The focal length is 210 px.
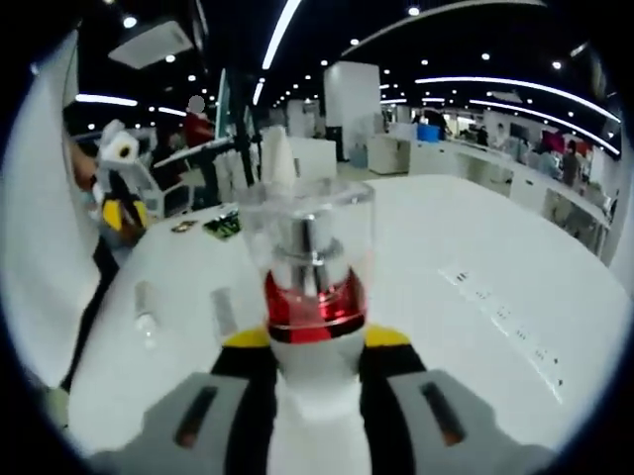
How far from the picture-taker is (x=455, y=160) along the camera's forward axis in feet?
6.129

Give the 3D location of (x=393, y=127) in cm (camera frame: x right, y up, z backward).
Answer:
(123.2, 177.2, -291.0)

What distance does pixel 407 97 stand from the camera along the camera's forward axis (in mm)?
4153

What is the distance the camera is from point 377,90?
3591mm

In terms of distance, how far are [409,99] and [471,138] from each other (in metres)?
1.866

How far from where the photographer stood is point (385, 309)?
215mm

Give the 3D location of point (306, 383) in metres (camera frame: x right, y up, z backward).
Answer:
(-0.005, -0.068, -0.078)

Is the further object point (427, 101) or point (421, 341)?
point (427, 101)

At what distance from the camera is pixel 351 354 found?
7.6 cm

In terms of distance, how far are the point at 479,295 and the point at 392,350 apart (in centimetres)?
22.0

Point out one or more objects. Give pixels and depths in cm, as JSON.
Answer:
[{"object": "white tabletop", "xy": [475, 257], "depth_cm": 27.1}, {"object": "red-collared pump bottle", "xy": [309, 287], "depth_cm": 6.4}]

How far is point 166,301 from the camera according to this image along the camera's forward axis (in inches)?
9.11

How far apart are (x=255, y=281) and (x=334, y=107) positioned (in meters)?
4.622

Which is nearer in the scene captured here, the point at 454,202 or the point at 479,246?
the point at 479,246

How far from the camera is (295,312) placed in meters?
0.067

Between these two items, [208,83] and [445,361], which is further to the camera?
[208,83]

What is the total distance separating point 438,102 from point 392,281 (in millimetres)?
6135

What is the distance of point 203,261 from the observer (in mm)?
316
